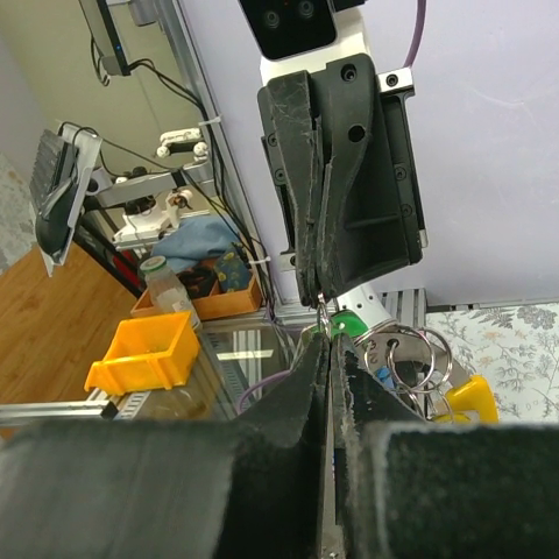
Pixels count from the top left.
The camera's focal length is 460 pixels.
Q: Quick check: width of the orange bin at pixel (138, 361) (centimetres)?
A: 16.2 centimeters
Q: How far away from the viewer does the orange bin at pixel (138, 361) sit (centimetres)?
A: 73.2 centimeters
